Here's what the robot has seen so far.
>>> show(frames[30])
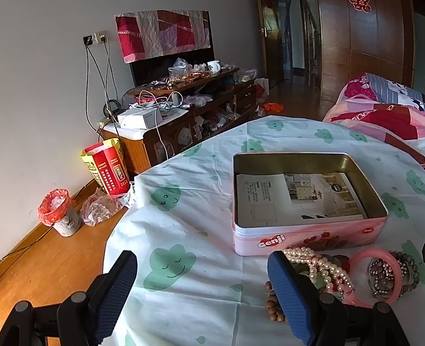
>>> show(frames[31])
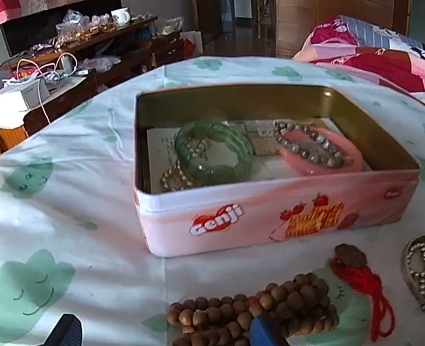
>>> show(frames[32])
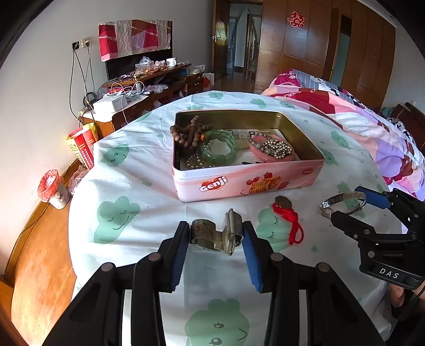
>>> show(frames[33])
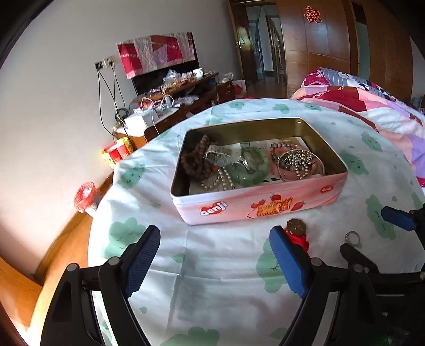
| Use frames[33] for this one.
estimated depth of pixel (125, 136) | 113 centimetres |
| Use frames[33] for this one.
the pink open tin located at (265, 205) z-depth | 16 centimetres |
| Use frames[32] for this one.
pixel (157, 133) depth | 28 centimetres |
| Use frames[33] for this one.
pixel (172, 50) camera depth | 118 centimetres |
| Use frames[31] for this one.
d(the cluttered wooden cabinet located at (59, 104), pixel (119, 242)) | 105 centimetres |
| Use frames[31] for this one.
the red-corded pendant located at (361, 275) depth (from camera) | 15 centimetres |
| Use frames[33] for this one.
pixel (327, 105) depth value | 44 centimetres |
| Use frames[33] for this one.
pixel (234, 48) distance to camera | 222 centimetres |
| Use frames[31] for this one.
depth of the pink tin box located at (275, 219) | 16 centimetres |
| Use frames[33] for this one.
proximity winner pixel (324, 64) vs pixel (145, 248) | pixel (145, 248) |
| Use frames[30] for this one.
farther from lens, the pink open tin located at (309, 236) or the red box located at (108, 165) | the red box |
